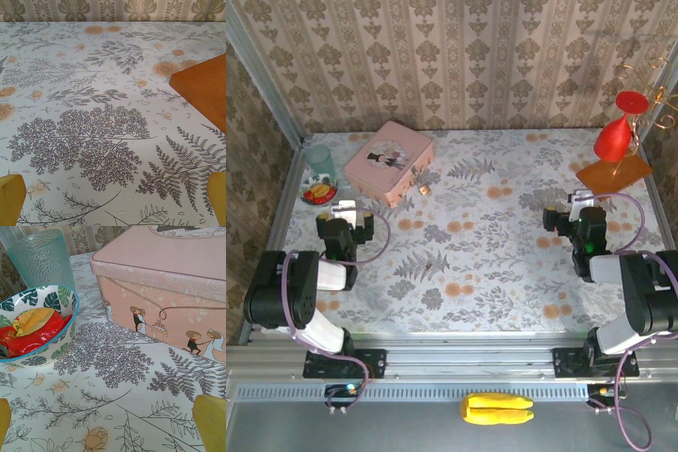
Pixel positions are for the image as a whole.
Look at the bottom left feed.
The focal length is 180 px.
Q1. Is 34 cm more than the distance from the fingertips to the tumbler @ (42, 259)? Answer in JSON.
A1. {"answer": true}

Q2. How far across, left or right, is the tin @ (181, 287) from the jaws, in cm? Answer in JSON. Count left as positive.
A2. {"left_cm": -6.2}

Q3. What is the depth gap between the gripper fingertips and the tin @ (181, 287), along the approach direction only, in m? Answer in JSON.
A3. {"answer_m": 0.074}

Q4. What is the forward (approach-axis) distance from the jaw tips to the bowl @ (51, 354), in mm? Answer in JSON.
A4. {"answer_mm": 90}

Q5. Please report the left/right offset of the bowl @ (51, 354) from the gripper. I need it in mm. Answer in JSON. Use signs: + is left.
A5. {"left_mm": 49}

